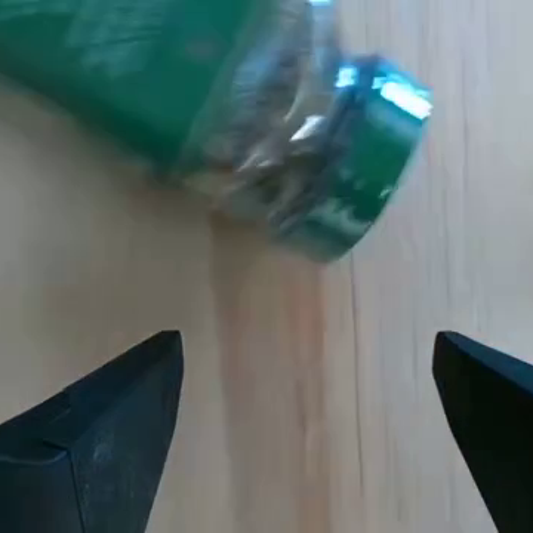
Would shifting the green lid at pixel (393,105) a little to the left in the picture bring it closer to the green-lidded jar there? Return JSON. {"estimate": "yes"}
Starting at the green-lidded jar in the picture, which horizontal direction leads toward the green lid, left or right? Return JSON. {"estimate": "right"}
